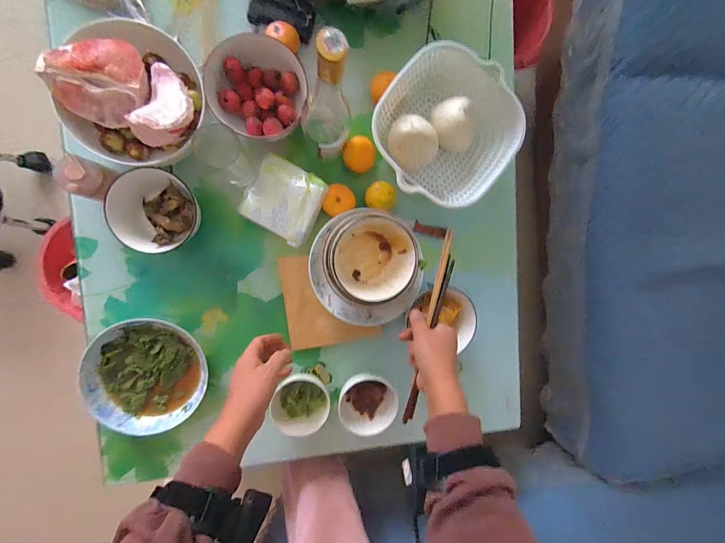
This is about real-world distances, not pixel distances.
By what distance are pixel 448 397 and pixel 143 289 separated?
0.53 meters

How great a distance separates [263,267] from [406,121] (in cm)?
34.6

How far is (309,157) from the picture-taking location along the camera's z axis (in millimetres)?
546

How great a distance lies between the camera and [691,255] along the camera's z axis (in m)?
0.72

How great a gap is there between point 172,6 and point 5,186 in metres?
0.68

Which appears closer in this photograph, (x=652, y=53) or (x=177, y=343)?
(x=177, y=343)

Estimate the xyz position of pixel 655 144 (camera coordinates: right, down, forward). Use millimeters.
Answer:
(685, -298, 725)

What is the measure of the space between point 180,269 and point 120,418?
26.4cm

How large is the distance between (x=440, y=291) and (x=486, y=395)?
1.228 feet

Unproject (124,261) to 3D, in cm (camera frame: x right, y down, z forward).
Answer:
(-40.2, -1.7, 52.5)

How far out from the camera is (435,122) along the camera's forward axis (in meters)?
0.53

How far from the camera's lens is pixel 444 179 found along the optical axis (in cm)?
58.9

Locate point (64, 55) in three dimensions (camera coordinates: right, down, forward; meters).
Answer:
(-0.392, -0.285, 0.409)

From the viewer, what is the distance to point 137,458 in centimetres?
56.0

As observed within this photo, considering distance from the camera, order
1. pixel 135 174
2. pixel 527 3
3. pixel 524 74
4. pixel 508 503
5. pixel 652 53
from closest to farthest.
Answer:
pixel 508 503 → pixel 135 174 → pixel 652 53 → pixel 527 3 → pixel 524 74

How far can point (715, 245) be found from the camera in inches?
28.25

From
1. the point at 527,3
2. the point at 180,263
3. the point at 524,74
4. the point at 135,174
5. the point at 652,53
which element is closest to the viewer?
the point at 135,174

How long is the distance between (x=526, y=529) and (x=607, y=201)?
772 millimetres

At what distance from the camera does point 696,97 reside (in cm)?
70.2

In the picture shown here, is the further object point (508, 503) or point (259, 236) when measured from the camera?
point (259, 236)

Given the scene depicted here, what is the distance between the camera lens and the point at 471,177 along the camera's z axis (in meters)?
0.57

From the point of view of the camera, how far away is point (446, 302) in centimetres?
56.5

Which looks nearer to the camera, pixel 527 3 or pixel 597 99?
pixel 597 99
